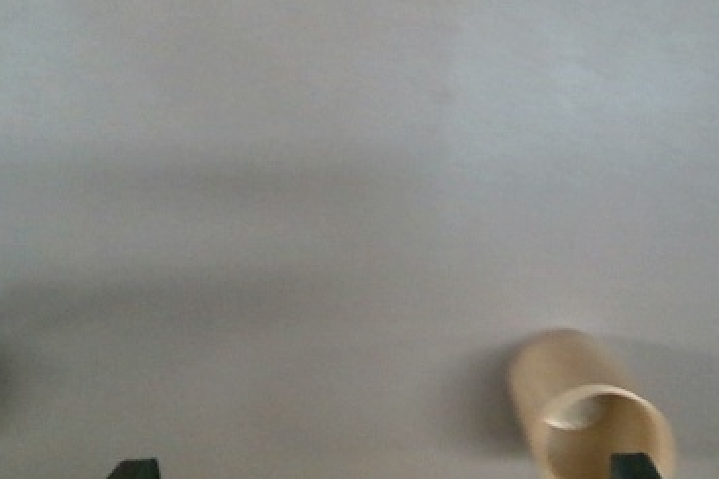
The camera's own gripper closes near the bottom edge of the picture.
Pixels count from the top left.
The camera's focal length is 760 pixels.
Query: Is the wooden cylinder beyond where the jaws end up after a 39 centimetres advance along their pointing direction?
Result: nope
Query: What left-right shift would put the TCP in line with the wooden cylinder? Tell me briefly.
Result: About 9.8 centimetres to the right.
